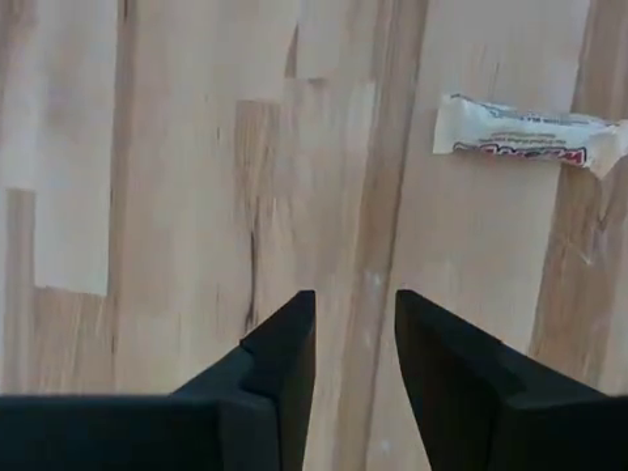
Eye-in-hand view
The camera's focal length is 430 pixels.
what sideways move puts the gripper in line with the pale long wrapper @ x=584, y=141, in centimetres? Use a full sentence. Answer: The left/right displacement of the pale long wrapper @ x=584, y=141 relative to the tool tip is 11.0 cm right.
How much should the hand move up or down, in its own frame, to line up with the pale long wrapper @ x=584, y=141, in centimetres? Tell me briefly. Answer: It's 3.1 cm up in the gripper's frame.
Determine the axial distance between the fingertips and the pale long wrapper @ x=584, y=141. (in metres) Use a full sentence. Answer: The forward distance from the fingertips along the gripper's pointing direction to the pale long wrapper @ x=584, y=141 is 0.099 m.
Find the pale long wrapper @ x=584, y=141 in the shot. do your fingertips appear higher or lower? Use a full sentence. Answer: The fingertips are lower in the shot.
